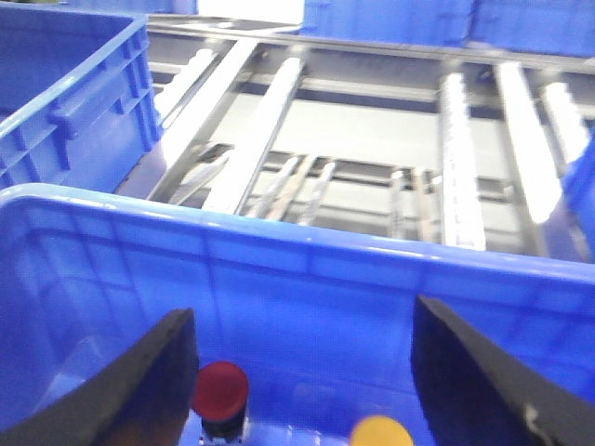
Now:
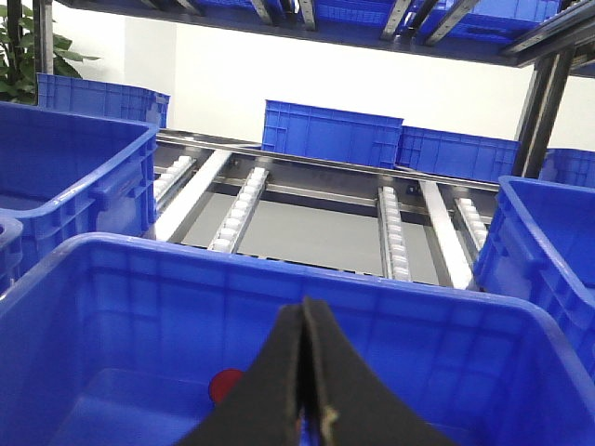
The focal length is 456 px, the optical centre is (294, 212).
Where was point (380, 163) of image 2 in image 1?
[447, 40]
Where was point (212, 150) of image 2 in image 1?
[235, 40]
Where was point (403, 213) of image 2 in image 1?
[471, 108]
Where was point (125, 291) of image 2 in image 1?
[83, 256]
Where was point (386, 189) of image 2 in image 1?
[451, 77]
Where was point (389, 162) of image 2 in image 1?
[458, 37]
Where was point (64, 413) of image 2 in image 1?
[36, 397]
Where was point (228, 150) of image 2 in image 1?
[254, 39]
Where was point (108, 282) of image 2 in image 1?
[60, 247]
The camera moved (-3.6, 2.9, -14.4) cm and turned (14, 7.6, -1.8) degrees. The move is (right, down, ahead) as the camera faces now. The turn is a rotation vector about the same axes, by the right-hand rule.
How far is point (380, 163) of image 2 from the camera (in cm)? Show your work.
Same point in image 1: (447, 40)
Lens distortion: small
With the camera's turn undone = (447, 40) rotated by (-14, -7.6, 1.8) degrees = (379, 166)
Parallax in y = 166 − 163 = 3 px, too small to triangulate
Depth by eye ≈ 144.9 cm
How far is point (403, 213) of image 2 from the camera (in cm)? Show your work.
Same point in image 1: (471, 108)
Lens distortion: small
With the camera's turn undone = (471, 108) rotated by (-14, -7.6, 1.8) degrees = (402, 227)
Parallax in y = 227 − 213 = 14 px
Pixels from centre = 227 − 212 = 15 px
Depth = (focal length × move down − pixels from centre × move ahead) ÷ parallax = (456 × 2.9 − 15 × (-14.4)) ÷ 14 = (1322.4 − (-216)) ÷ 14 = 1538.4 ÷ 14 = 109.9 cm
